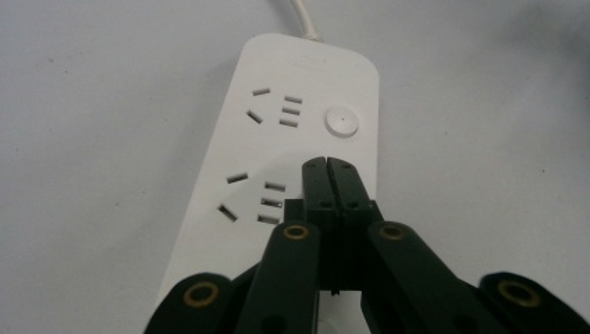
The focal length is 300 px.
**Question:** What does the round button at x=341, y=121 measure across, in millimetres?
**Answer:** 14 mm

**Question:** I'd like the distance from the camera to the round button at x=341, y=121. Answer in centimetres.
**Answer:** 12.7 cm

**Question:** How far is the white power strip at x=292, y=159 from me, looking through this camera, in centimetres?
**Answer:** 11.8 cm

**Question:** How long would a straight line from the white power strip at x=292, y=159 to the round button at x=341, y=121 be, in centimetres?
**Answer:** 2.8 cm

